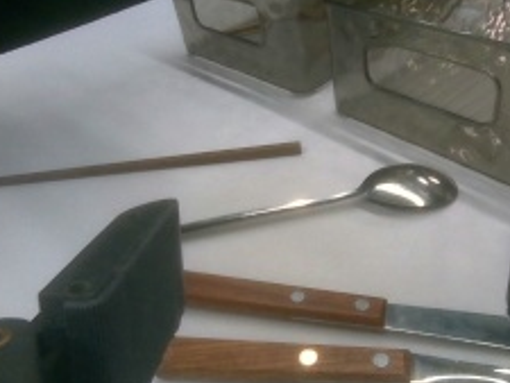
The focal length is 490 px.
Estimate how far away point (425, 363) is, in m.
0.183
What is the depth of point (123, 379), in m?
0.070
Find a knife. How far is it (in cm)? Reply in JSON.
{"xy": [216, 293], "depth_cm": 21.6}
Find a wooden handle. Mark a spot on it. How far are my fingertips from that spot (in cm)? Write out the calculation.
Where the fingertips would meet: at (339, 226), depth: about 11.2 cm
Wooden handle: at (200, 359), depth: about 19.0 cm
Ahead = object depth - fingertip depth = 19.0 - 11.2 = 7.8 cm
Right of the fingertips: about -4.8 cm
Down from the fingertips: about 5.6 cm
Distance = sqrt(ahead^2 + right^2 + down^2) = sqrt(7.8^2 + (-4.8)^2 + 5.6^2) = 10.7 cm
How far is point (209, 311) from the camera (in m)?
0.221
